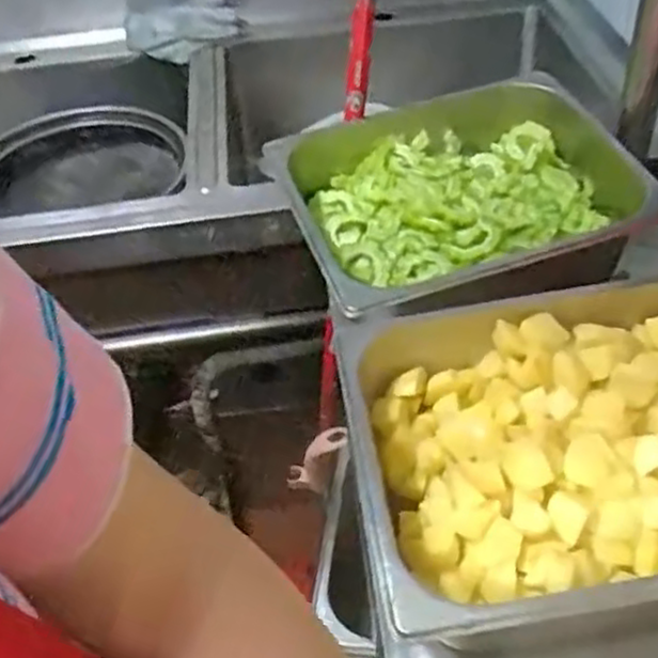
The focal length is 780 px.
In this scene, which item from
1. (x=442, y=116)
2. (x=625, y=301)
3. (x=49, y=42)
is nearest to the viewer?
(x=625, y=301)

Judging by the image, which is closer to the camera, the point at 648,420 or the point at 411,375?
the point at 648,420

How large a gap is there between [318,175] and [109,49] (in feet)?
2.157

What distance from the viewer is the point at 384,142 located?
0.806 meters

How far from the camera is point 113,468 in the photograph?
269mm

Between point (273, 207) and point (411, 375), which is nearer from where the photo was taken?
point (411, 375)

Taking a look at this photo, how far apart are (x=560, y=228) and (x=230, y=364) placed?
2.543ft

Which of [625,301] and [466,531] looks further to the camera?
[625,301]

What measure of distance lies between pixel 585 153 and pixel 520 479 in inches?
17.30

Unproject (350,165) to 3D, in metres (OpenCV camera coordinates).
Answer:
(0.025, -0.175, 0.846)

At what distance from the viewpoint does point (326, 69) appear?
131.0 cm

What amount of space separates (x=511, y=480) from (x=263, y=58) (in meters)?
0.999

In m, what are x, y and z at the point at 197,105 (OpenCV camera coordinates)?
(-0.219, -0.374, 1.332)

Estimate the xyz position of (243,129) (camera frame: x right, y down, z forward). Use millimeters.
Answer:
(-143, -335, 1338)

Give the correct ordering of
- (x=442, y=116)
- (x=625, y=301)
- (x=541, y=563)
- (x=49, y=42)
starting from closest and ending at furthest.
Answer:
(x=541, y=563)
(x=625, y=301)
(x=442, y=116)
(x=49, y=42)

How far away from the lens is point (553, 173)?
0.785 meters

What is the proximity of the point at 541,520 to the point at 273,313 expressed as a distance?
61.6cm

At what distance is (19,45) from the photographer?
131.2cm

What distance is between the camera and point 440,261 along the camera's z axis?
2.309 ft

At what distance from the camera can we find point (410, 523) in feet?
1.730

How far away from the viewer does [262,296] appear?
1033 mm

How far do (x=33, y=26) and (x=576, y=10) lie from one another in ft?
2.946

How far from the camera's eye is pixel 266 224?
0.881 metres
